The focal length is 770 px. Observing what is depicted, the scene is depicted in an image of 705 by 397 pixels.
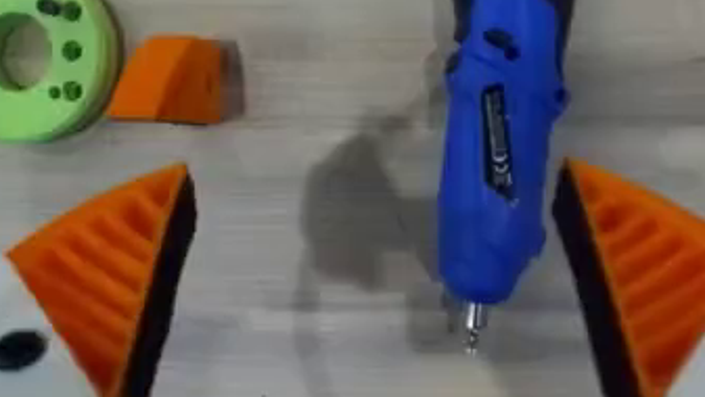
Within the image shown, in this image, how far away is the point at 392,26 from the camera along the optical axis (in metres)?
0.37

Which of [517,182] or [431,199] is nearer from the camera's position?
[517,182]

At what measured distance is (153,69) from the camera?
30.8cm

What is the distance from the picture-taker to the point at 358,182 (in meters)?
0.38

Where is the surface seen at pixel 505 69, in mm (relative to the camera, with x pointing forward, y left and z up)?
(323, -65, 55)

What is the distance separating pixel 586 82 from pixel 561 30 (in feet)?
0.13

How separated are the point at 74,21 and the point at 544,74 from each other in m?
0.22

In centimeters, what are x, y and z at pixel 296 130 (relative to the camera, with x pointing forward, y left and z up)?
(37.7, 2.8, 3.4)

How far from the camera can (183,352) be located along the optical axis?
0.39 metres

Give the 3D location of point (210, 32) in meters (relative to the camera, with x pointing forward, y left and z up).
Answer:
(0.377, 0.071, 0.083)

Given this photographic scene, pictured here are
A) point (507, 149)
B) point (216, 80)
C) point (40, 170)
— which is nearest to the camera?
point (507, 149)

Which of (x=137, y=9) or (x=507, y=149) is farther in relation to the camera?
(x=137, y=9)

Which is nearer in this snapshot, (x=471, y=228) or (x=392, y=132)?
(x=471, y=228)

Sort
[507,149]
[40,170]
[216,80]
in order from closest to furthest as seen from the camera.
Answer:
[507,149]
[216,80]
[40,170]

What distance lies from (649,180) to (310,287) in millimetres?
171

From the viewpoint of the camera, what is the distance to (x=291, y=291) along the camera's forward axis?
1.258ft

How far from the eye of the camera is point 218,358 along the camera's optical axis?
390mm

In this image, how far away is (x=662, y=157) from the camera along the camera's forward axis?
359mm

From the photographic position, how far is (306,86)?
374 mm

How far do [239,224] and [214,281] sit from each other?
31 mm

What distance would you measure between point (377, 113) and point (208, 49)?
0.283 feet

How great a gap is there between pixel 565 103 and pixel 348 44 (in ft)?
0.35

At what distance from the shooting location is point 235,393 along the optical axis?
39.1 centimetres
